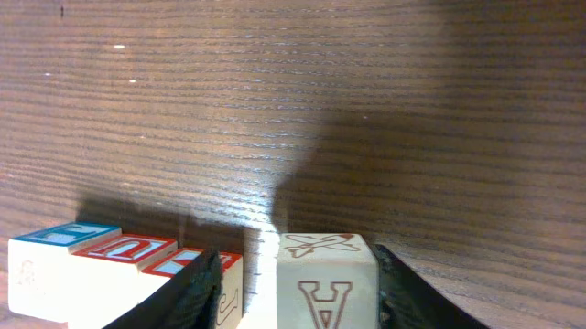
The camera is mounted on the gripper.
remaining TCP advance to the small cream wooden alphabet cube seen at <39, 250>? I'd say 18 millimetres.
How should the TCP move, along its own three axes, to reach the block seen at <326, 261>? Head 11 millimetres to the right, 10 millimetres up and 7 millimetres back.
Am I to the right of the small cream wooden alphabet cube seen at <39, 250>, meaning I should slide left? yes
